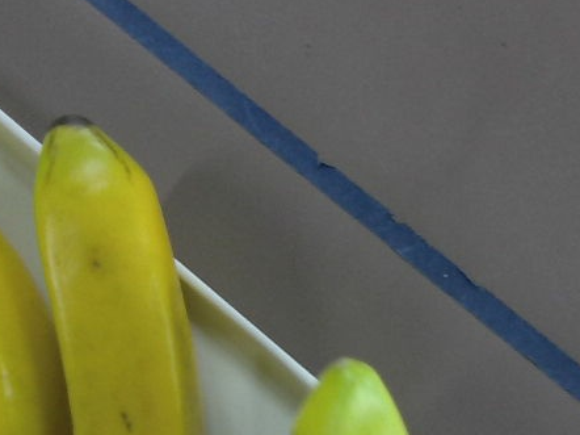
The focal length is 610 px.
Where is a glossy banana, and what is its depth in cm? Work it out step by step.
Position in the image: (105, 249)
Edges: (61, 351), (190, 337)
Apparent size = √((190 − 61)² + (351 − 337)²) = 130 px
Physical size ≈ 3.2 cm
Distance from the camera = focal length × physical size ÷ apparent size = 610 × 3.2 ÷ 130 = 15.0 cm
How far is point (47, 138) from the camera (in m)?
0.16
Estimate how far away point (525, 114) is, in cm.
21.5
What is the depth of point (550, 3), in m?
0.22
